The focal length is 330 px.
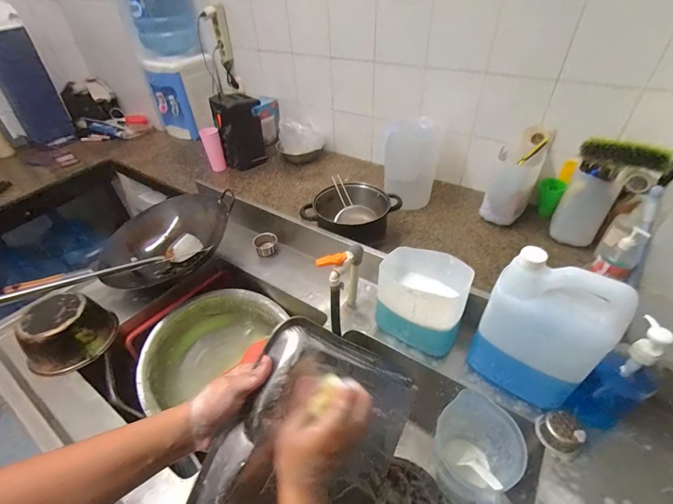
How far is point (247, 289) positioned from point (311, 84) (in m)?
0.97

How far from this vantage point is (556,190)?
3.476 feet

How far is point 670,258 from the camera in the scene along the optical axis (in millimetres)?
793

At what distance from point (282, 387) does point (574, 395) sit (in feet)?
1.84

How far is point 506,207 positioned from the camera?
1.04 m

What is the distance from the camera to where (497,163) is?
1134mm

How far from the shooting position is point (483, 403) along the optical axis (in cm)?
67.8

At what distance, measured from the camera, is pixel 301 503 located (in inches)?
14.19

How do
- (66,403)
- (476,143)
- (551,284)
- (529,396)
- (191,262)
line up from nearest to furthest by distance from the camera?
(551,284), (529,396), (66,403), (191,262), (476,143)

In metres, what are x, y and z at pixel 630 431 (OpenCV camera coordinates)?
(0.566, 0.345, 0.635)

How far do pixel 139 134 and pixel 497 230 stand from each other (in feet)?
6.26

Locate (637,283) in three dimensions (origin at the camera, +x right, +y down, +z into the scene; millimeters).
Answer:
(775, 80, 848)

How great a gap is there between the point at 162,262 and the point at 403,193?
82.1 centimetres

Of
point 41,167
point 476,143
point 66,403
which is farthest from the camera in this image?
point 41,167

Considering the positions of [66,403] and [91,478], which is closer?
[91,478]

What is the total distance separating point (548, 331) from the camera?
0.56 meters

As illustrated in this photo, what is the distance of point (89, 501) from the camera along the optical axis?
1.139 ft

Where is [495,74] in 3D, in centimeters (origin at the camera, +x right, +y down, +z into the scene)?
(48.9, -54.7, 101.5)

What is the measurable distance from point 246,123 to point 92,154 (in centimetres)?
96.0

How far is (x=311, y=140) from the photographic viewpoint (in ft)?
4.93

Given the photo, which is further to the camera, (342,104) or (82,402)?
(342,104)

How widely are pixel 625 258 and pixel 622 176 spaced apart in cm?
21.9

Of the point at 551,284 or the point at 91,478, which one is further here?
the point at 551,284
